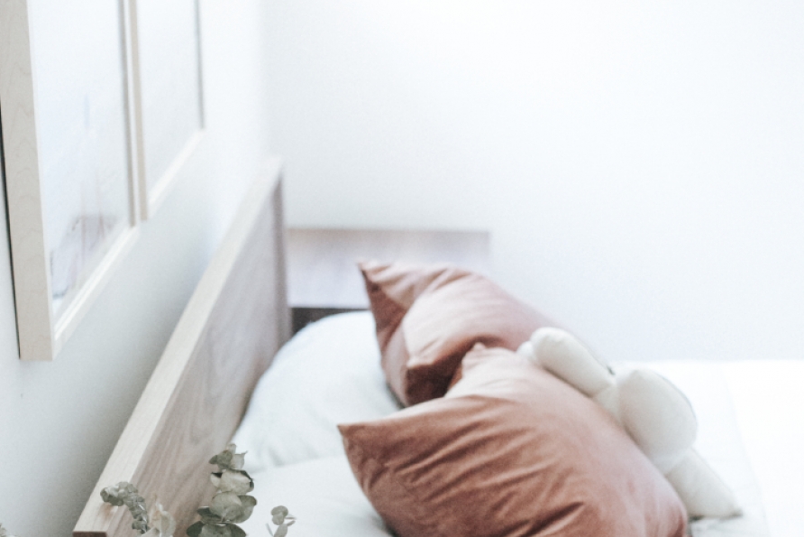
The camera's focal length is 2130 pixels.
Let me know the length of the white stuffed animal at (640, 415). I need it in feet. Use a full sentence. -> The actual length of the white stuffed animal at (640, 415) is close to 1.3 ft.
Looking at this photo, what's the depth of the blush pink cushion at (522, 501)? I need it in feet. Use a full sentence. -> In this image, the depth of the blush pink cushion at (522, 501) is roughly 9.7 ft.
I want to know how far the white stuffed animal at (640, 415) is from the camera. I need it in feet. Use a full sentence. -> From the viewpoint of this photo, the white stuffed animal at (640, 415) is 10.5 ft away.
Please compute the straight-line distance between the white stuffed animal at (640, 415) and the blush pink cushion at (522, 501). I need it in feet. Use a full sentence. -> The actual distance between the white stuffed animal at (640, 415) and the blush pink cushion at (522, 501) is close to 1.1 ft.
